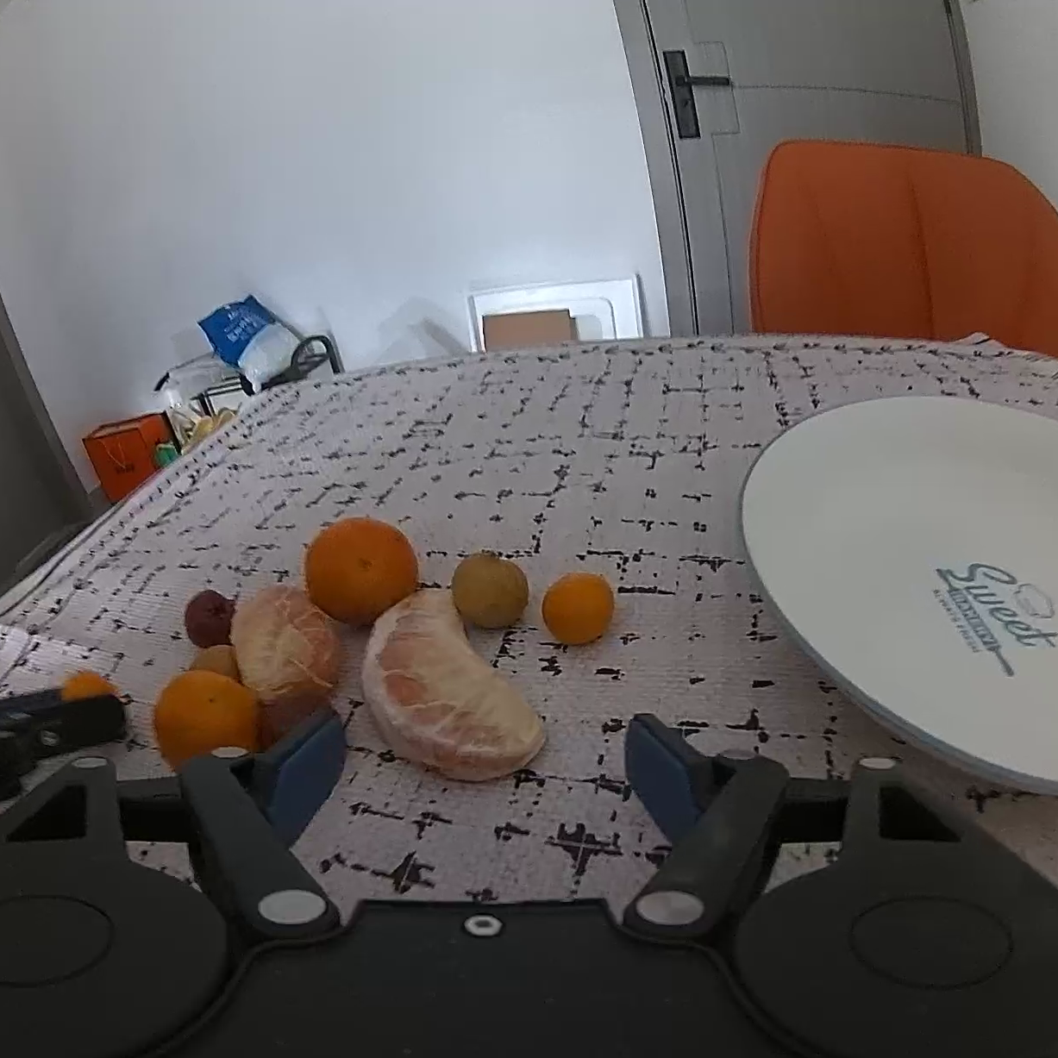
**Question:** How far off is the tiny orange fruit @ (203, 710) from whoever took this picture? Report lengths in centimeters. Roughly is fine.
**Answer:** 18 cm

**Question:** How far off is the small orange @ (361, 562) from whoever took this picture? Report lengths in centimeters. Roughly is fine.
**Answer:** 23 cm

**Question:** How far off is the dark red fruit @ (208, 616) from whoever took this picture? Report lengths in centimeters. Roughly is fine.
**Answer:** 25 cm

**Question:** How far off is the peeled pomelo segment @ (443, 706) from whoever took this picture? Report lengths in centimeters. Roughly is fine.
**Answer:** 19 cm

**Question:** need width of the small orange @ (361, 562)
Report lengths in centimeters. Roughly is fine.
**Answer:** 4 cm

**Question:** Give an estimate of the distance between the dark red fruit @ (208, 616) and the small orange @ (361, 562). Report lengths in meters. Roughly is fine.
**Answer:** 0.08 m

